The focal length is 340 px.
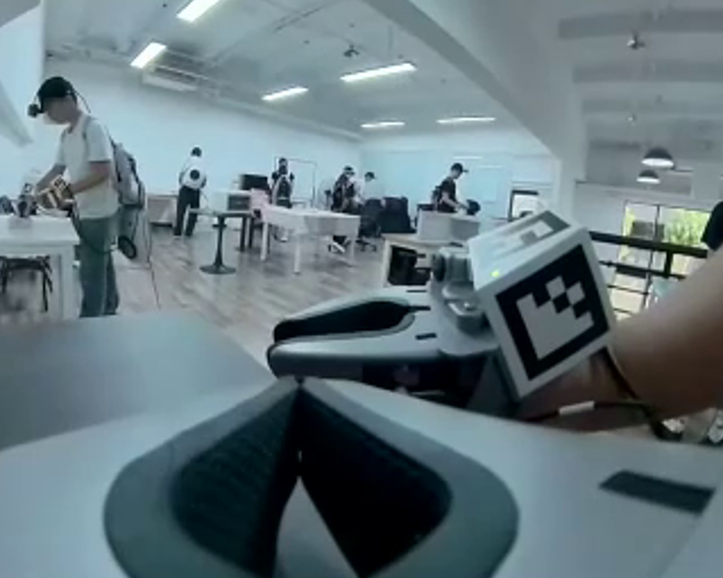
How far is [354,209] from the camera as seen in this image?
4683mm

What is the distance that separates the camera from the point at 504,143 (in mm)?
4903

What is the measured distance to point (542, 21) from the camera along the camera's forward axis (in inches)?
120.40

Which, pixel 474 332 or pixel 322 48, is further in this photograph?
pixel 322 48

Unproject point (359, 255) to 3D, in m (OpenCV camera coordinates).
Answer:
(-0.028, -0.523, 5.379)

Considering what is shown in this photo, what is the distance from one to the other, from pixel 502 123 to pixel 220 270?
15.088ft

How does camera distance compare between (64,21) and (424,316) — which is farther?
(64,21)

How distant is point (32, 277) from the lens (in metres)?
2.296

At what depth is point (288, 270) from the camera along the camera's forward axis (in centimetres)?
409.8

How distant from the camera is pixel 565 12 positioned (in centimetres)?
313.8

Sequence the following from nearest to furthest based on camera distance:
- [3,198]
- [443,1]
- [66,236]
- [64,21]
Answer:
[66,236] → [443,1] → [3,198] → [64,21]

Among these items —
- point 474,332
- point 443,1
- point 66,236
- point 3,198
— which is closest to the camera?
point 474,332

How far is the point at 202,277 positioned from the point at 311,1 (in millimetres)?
3235

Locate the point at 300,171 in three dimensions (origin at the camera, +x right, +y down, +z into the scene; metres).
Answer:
(-0.859, -1.696, 4.680)

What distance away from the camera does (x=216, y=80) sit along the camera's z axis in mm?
3965

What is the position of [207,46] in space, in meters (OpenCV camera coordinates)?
(-2.099, -3.396, 3.688)

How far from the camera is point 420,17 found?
153.1cm

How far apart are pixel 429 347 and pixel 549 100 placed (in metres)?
4.770

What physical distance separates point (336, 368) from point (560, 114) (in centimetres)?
552.5

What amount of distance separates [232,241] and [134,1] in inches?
134.49

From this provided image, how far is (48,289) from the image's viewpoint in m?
2.042

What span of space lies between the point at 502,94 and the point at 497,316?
10.817 ft

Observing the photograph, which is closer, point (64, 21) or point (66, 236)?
point (66, 236)
